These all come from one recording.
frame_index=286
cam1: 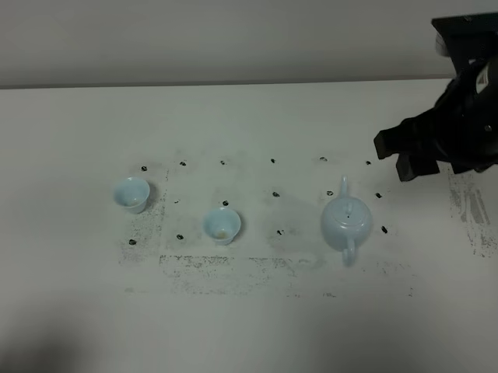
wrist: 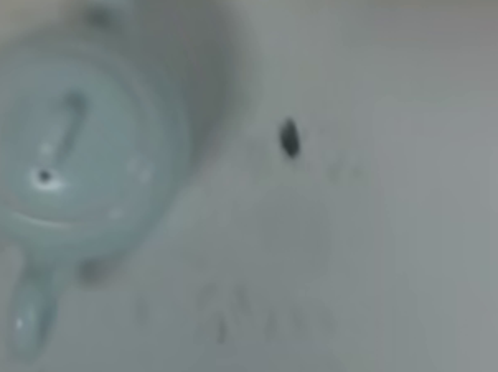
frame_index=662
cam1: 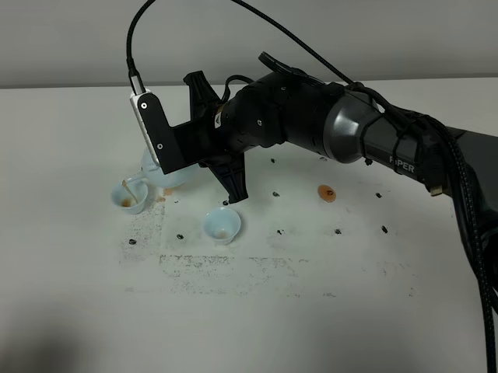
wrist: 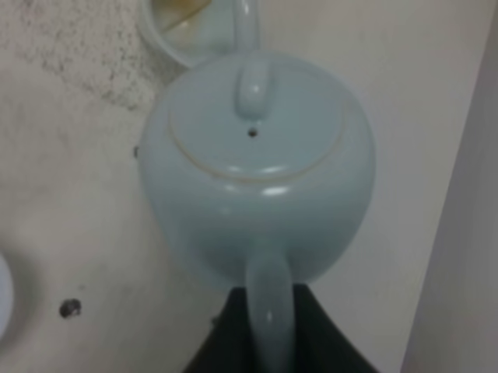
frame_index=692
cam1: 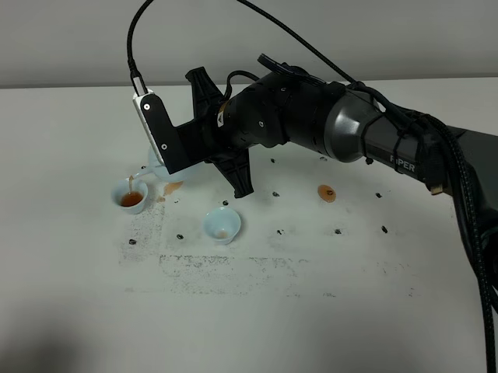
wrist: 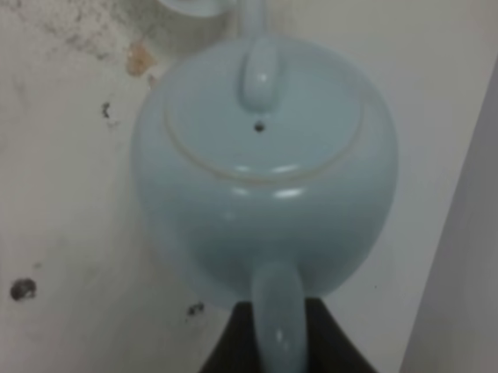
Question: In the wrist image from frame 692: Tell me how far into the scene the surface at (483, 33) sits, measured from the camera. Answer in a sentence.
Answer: The estimated depth of the surface at (483, 33) from the camera is 15.5 in.

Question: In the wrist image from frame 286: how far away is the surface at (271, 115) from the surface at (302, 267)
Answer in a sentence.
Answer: The distance separating the surface at (302, 267) and the surface at (271, 115) is roughly 2.1 in.

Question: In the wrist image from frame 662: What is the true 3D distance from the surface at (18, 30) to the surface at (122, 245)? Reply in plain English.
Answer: Straight-line distance, the surface at (18, 30) to the surface at (122, 245): 4.1 in.

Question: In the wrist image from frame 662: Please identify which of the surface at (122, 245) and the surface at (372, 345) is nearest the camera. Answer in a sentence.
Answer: Comparing the surface at (122, 245) and the surface at (372, 345), the smaller distance from the camera belongs to the surface at (122, 245).

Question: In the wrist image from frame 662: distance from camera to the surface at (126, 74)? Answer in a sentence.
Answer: The range from the camera to the surface at (126, 74) is 8.8 in.

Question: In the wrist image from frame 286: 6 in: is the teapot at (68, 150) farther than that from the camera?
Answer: Yes.

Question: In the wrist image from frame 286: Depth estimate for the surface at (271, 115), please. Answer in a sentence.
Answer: The estimated depth of the surface at (271, 115) from the camera is 13.5 in.

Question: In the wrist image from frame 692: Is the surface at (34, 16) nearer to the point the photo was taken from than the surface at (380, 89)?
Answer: Yes.

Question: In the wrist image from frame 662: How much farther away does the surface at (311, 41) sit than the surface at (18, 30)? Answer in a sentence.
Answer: The front-to-back separation from the surface at (18, 30) back to the surface at (311, 41) is 3.9 in.

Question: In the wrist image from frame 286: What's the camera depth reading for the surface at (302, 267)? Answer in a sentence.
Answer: Along the camera's viewing axis, the surface at (302, 267) is 13.5 in out.

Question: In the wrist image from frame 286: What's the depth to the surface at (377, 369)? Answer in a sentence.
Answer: From where the picture was taken, the surface at (377, 369) is about 13.5 in away.

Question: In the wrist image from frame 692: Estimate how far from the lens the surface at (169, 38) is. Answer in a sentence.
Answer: The depth of the surface at (169, 38) is 9.3 in.

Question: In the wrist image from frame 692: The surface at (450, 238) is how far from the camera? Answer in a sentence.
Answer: The estimated depth of the surface at (450, 238) from the camera is 16.5 in.

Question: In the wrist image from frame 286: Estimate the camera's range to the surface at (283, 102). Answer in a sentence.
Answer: The image puts the surface at (283, 102) at a depth of 13.5 in.

